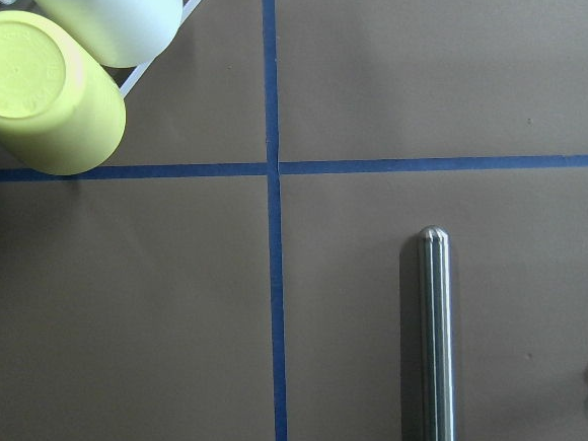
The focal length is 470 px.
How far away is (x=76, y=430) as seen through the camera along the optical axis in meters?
0.375

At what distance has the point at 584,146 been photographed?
38.0cm

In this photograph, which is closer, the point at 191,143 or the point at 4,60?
the point at 4,60

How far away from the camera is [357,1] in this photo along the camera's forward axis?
1.206ft

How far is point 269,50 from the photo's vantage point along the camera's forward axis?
367 mm

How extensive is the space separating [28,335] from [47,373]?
1.34 inches

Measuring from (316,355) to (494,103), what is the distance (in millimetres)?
245

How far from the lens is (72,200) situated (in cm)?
36.7

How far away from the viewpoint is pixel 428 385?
0.374 m

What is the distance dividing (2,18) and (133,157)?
163mm

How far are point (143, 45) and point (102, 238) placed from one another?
0.538 ft

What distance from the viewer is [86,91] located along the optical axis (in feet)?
0.739

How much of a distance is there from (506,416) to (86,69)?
0.396 meters

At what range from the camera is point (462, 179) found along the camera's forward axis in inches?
14.87

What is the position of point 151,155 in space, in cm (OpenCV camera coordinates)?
(-11.1, -5.1, 36.8)

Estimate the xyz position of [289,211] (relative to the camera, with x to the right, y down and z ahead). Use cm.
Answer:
(-0.4, -0.7, 37.4)

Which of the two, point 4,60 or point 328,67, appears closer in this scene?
point 4,60

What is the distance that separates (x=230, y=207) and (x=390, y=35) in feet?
0.601

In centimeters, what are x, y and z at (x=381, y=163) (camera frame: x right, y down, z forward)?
(7.0, -4.5, 37.6)

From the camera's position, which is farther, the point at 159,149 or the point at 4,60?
the point at 159,149

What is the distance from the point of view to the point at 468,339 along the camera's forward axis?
38.4 cm
